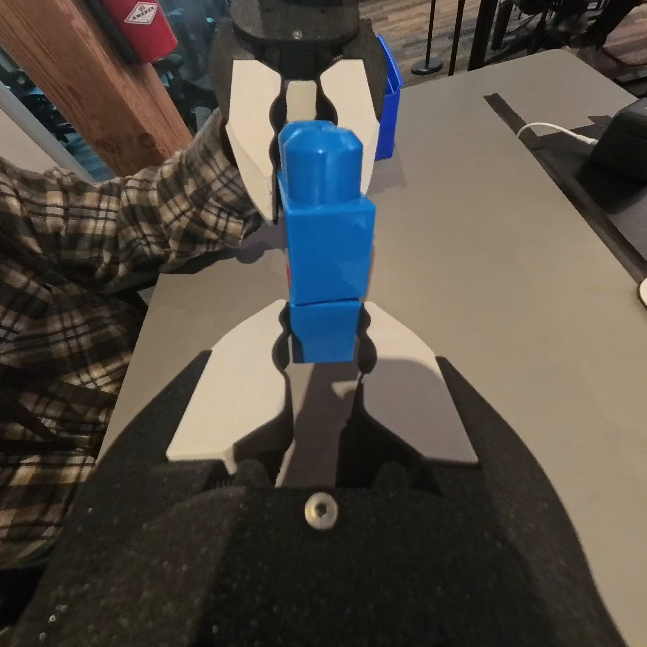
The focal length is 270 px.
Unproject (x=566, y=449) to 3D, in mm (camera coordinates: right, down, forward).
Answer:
(194, 101, 217)

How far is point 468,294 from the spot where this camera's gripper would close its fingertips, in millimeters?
229

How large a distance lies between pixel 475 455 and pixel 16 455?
1.341 feet

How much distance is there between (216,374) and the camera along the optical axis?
8.3cm

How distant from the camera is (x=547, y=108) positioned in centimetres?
44.0

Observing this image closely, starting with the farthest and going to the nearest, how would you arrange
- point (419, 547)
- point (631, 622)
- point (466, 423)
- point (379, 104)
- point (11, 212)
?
point (11, 212), point (631, 622), point (379, 104), point (466, 423), point (419, 547)

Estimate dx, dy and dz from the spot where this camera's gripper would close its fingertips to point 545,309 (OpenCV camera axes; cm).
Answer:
(22.7, -0.5, 13.4)

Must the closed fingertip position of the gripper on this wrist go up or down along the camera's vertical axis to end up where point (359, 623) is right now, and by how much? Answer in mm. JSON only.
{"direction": "down", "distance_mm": 51}

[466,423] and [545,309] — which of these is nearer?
[466,423]

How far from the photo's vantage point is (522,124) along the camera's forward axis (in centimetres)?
43.4

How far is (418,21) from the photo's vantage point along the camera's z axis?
275.3 centimetres

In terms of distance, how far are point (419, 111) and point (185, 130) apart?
2.045ft

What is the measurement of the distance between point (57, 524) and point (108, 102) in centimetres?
75.9

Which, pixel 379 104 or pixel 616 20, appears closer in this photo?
pixel 379 104

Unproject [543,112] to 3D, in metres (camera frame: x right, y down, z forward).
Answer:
(0.354, -0.339, 0.437)

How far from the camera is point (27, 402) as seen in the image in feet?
0.93

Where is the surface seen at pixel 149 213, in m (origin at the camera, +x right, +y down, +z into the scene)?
(-0.224, -0.141, 0.348)

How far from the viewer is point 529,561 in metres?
0.05

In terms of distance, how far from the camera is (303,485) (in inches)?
9.54

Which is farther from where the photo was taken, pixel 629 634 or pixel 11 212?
pixel 11 212

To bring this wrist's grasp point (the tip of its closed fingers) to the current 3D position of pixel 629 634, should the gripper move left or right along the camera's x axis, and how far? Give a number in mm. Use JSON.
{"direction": "right", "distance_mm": 187}

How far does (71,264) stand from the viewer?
35.4cm

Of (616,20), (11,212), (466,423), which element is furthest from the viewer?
(616,20)

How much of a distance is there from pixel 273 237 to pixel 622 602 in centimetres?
47.7

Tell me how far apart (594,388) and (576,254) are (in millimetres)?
155

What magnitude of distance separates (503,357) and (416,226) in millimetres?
202

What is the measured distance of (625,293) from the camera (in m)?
0.27
